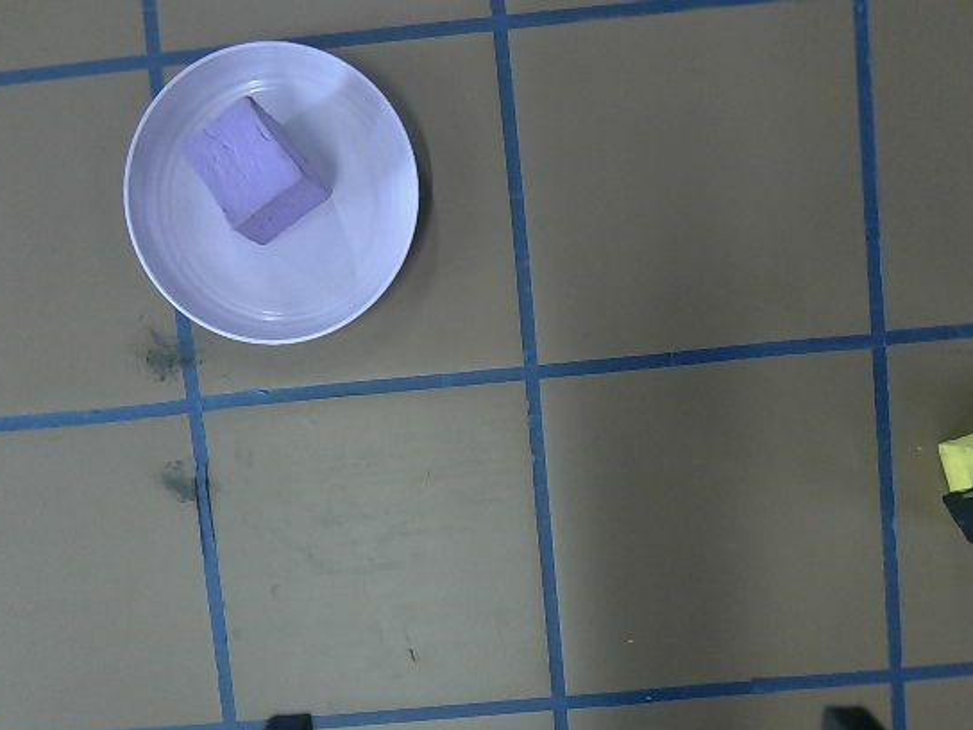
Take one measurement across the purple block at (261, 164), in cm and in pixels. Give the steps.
Physical size ≈ 5.8 cm
Edge pixels: (215, 198), (291, 143)
Apparent size = √((291 − 215)² + (198 − 143)²) = 94 px
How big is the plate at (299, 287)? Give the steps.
Physical size ≈ 19.9 cm
Edge pixels: (270, 42), (270, 342)
Apparent size = 342 − 42 = 300 px
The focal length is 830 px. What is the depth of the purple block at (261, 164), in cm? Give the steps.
Depth = focal length × physical size / apparent size = 830 × 5.8 / 94 = 51.2 cm
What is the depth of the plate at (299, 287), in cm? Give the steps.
Depth = focal length × physical size / apparent size = 830 × 19.9 / 300 = 55.1 cm
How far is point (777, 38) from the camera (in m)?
0.562
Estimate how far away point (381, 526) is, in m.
0.592
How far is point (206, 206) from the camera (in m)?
0.576
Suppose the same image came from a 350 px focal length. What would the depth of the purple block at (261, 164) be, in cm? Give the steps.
Depth = focal length × physical size / apparent size = 350 × 5.8 / 94 = 21.6 cm
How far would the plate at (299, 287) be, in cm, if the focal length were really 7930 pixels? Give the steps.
Depth = focal length × physical size / apparent size = 7930 × 19.9 / 300 = 526.0 cm
